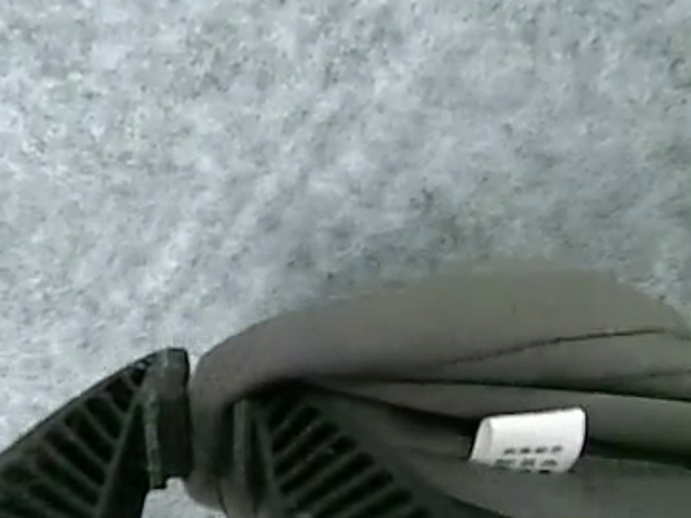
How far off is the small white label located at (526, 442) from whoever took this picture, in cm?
The camera is separated from the small white label located at (526, 442) by 14.0 centimetres.
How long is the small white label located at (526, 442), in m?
The longest measurement of the small white label located at (526, 442) is around 0.018 metres.
